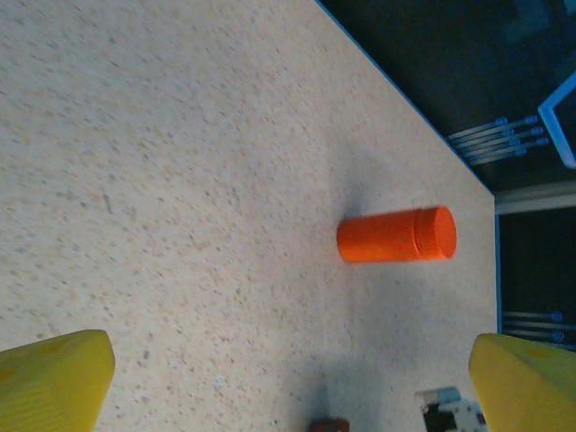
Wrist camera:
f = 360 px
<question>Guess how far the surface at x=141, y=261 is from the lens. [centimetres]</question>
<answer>24.5cm</answer>
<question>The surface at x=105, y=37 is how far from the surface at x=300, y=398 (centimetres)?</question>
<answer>33.1cm</answer>
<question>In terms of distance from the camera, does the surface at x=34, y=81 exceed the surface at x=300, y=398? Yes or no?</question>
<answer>no</answer>
